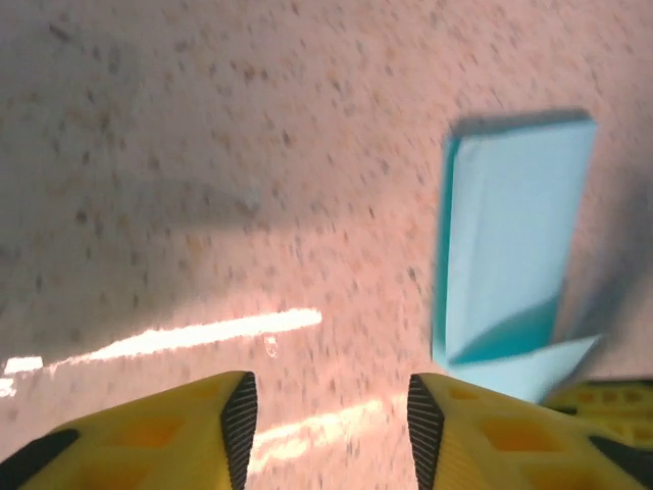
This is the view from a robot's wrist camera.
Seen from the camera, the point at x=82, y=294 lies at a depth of 9.5 cm.
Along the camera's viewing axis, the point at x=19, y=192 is 8.3 cm out.
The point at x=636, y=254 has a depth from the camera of 26.0 cm.
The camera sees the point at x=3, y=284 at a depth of 8.6 cm.
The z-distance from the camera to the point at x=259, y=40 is 9.8 cm.
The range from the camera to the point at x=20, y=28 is 7.5 cm.
